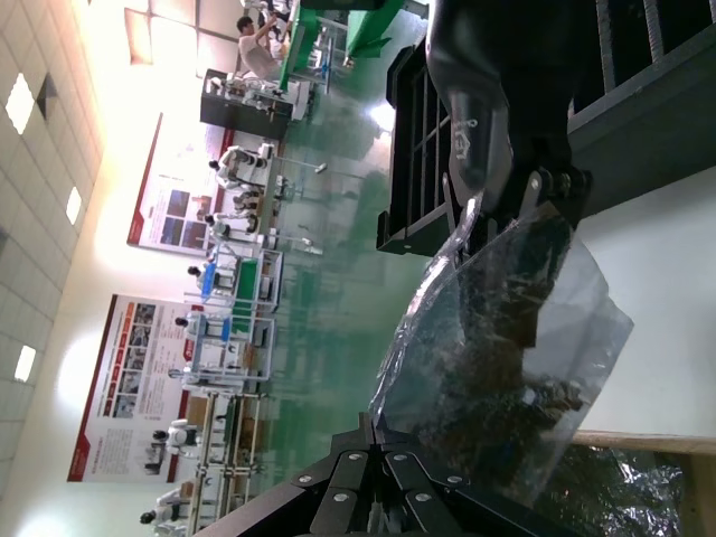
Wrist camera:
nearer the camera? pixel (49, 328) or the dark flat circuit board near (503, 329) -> The dark flat circuit board near (503, 329)
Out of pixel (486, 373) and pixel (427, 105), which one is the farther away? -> Pixel (427, 105)
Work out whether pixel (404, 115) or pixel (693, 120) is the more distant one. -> Pixel (404, 115)
